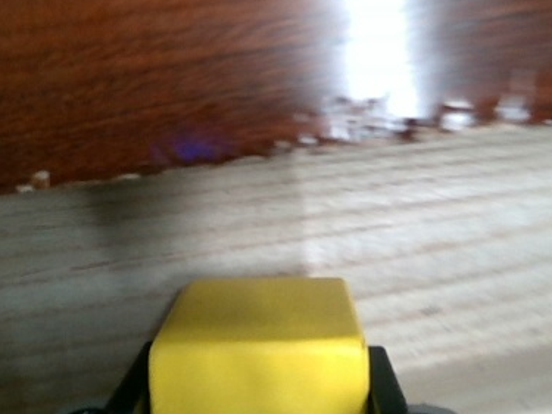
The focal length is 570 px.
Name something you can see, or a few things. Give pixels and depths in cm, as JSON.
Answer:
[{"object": "yellow block", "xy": [256, 397], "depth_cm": 13.3}]

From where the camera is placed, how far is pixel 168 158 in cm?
10.4

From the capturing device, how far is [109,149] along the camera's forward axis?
0.339 ft

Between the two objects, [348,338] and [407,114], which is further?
[348,338]

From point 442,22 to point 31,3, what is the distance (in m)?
0.074

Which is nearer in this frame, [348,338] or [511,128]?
[511,128]

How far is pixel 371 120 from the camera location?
0.106 metres

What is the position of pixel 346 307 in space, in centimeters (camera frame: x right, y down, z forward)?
(1.9, 2.7, 15.5)

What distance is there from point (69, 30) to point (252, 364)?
0.263ft

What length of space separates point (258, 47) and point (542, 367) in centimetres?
16.5

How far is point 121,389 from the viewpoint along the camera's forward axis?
13.7 cm

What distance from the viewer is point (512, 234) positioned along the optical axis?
206 mm

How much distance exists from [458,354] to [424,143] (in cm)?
8.0

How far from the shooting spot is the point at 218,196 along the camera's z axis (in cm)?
19.4

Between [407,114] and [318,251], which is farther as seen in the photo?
[318,251]

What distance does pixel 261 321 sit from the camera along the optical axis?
145mm

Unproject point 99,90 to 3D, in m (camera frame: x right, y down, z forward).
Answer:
(-0.031, -0.021, 0.102)

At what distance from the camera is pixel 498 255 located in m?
0.207
